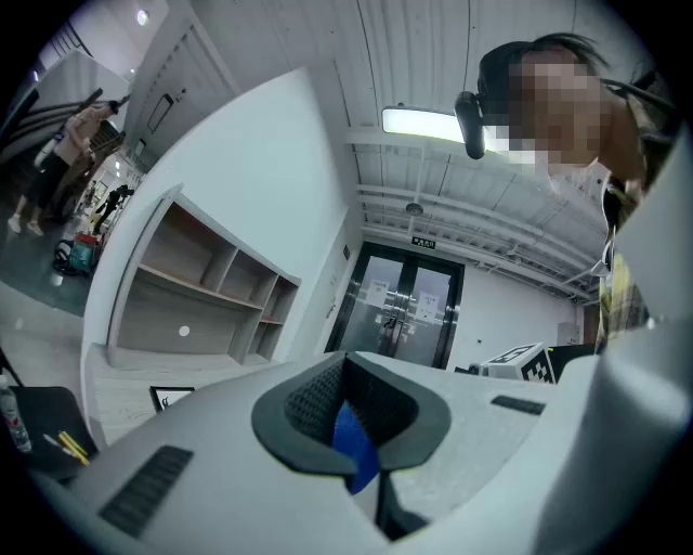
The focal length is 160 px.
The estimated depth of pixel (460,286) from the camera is 8.1 feet.
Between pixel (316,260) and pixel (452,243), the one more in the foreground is pixel (316,260).
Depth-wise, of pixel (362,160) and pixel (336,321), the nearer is pixel (362,160).
